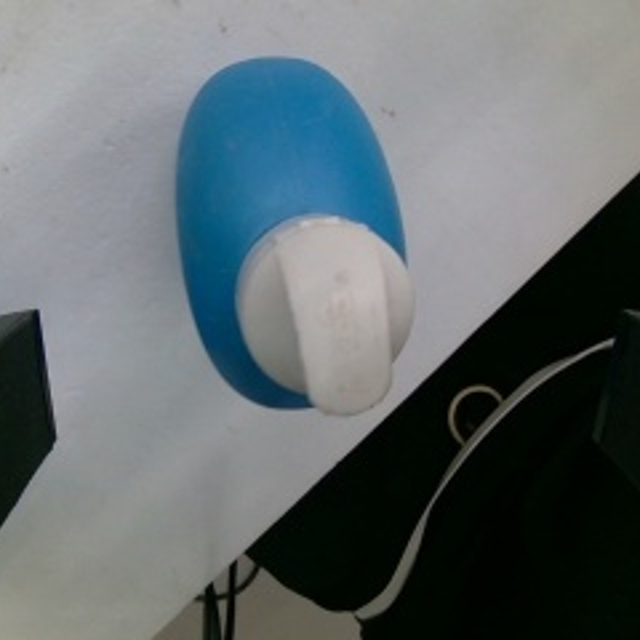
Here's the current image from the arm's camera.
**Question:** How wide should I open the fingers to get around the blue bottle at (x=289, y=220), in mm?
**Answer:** 48

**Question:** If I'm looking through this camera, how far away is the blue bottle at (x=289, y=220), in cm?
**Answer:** 11.4

